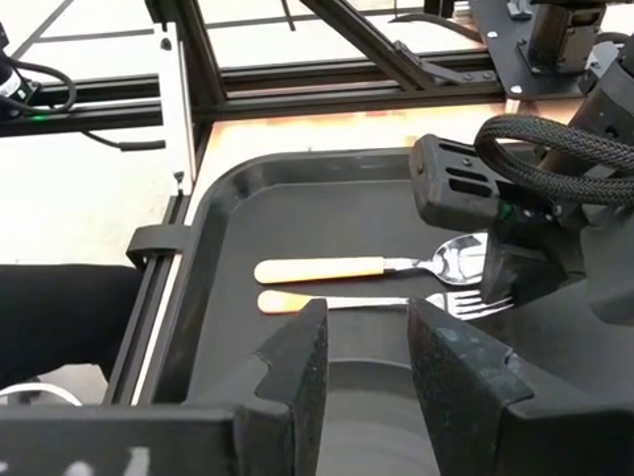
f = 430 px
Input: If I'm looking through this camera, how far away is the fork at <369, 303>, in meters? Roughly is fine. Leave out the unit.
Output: 0.30
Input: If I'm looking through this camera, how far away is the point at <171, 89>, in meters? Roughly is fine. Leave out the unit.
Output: 0.39
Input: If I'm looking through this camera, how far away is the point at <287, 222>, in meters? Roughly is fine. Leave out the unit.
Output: 0.36
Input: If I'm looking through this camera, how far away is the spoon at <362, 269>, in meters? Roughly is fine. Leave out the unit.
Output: 0.31
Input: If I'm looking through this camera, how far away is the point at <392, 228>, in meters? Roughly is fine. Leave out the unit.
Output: 0.34
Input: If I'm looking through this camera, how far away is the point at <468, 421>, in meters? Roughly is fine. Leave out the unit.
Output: 0.07
